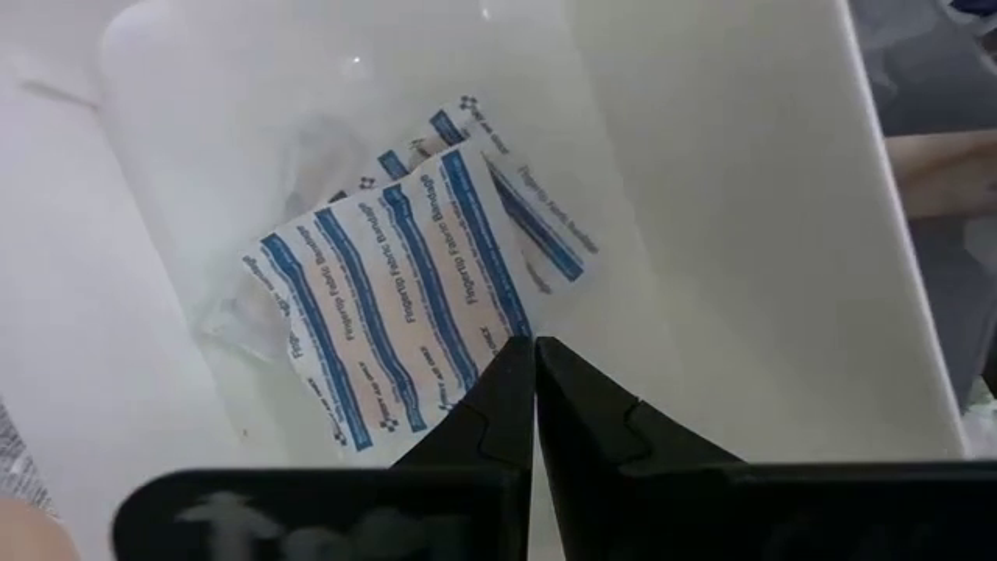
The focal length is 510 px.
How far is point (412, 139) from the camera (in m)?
0.135
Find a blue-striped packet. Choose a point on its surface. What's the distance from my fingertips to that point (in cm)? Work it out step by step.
Where the fingertips would meet: pixel (544, 364), depth ≈ 10.9 cm
Blue-striped packet: pixel (393, 273), depth ≈ 13.0 cm
Ahead = object depth - fingertip depth = 13.0 - 10.9 = 2.1 cm
Right of the fingertips ≈ -3.7 cm
Down from the fingertips ≈ -2.0 cm
Straight-line distance = √(ahead² + right² + down²) = √(2.1² + (-3.7)² + (-2.0)²) = 4.7 cm
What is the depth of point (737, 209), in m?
0.092
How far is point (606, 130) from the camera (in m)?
0.139
